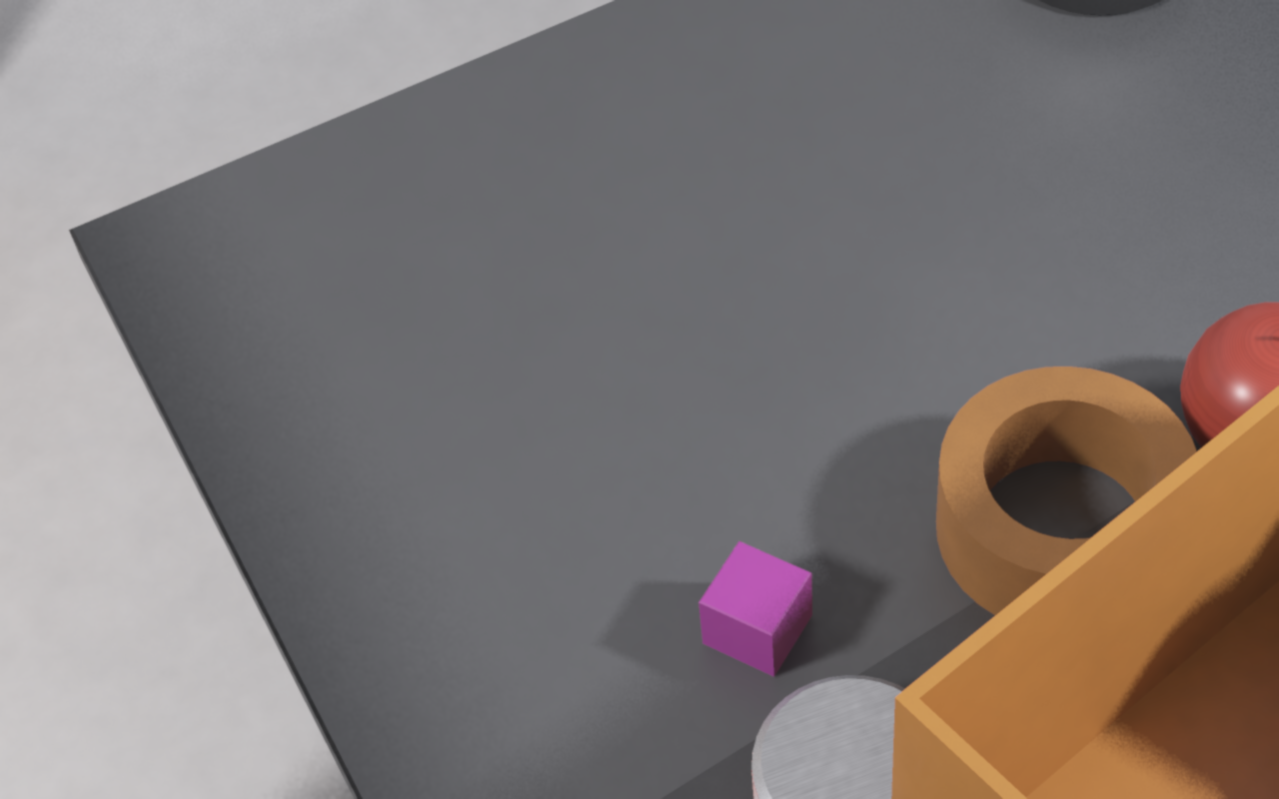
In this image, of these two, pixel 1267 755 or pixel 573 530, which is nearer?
pixel 1267 755

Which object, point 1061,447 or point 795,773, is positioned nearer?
point 795,773

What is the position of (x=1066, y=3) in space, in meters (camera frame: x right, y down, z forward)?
(0.235, -0.218, 1.238)

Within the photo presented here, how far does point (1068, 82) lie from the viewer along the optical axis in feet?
3.986

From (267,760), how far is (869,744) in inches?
41.56

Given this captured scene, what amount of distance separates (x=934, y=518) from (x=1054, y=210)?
20.3cm

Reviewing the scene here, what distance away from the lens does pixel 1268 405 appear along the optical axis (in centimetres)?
86.7

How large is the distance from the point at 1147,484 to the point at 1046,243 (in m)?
0.174

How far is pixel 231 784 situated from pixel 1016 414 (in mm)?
1055

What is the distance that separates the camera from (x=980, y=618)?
101.6cm

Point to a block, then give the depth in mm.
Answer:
(755, 608), 987 mm

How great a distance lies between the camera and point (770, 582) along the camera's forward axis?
3.261 ft

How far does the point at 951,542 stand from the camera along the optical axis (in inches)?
39.84

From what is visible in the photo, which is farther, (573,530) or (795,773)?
(573,530)

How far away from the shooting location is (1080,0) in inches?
48.54

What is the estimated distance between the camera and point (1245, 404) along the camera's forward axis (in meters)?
0.998

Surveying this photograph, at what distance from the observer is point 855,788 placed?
931mm

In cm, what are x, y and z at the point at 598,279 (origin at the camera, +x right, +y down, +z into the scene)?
(-2.1, -6.2, 115.5)
